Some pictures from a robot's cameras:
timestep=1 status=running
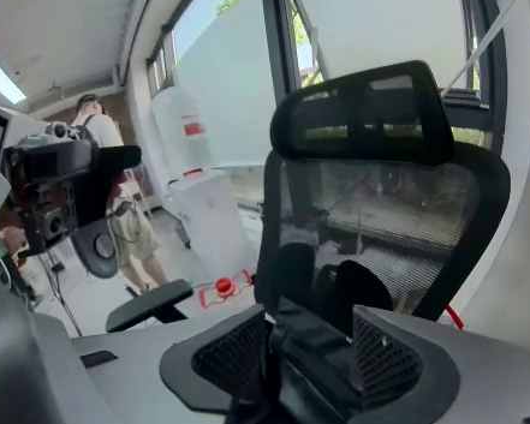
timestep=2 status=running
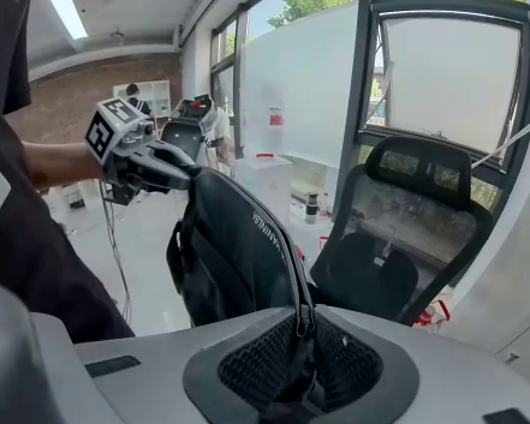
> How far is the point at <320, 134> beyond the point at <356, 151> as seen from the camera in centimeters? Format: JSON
{"answer_cm": 23.3}
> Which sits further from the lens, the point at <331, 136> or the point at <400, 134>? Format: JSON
{"answer": "point at <331, 136>"}
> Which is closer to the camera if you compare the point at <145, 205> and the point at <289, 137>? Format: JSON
{"answer": "point at <289, 137>"}
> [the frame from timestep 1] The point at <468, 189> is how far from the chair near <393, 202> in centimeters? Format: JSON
{"answer_cm": 11.8}
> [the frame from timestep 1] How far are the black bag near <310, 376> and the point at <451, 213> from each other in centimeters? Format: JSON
{"answer_cm": 41.6}
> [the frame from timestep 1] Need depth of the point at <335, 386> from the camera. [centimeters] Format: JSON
{"answer_cm": 25.6}
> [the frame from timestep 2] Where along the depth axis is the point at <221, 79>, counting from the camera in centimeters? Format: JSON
{"answer_cm": 243.2}
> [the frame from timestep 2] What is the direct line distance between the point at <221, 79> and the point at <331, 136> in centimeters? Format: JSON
{"answer_cm": 221.2}
